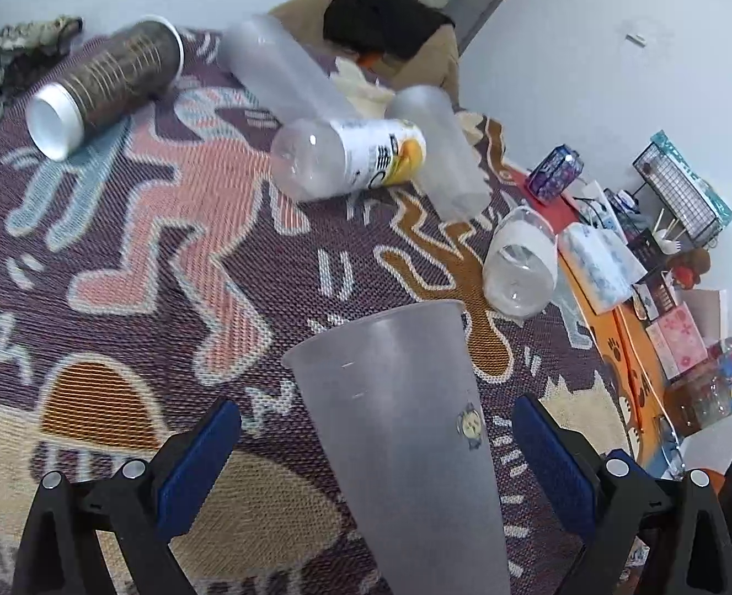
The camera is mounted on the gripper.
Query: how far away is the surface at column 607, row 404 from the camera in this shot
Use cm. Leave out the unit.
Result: 29.5
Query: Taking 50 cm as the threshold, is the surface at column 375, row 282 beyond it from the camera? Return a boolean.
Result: false
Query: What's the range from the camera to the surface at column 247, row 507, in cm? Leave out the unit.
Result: 12.9
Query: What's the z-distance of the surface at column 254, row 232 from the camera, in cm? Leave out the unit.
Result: 21.8
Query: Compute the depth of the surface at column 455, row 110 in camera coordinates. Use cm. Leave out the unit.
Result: 46.5
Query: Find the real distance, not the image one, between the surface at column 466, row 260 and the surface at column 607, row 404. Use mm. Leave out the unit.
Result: 234
